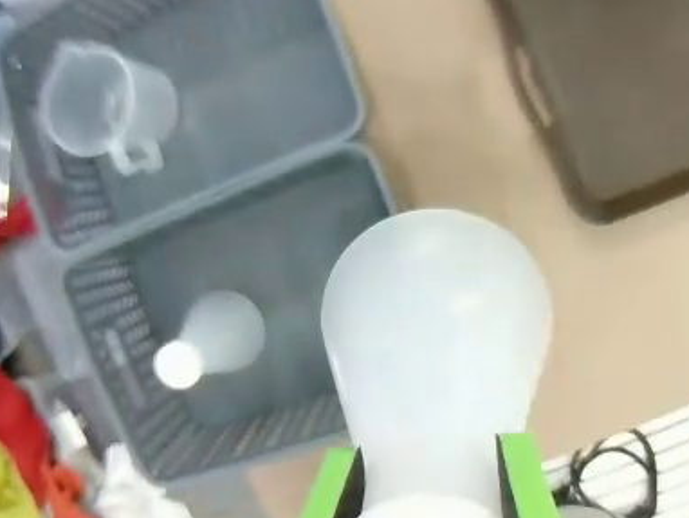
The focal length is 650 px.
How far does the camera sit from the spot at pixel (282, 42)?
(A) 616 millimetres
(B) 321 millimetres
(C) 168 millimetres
(A)
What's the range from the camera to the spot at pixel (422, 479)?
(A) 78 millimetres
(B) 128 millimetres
(B)
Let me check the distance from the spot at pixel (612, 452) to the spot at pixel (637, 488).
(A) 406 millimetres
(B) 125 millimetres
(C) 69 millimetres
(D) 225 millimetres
(C)
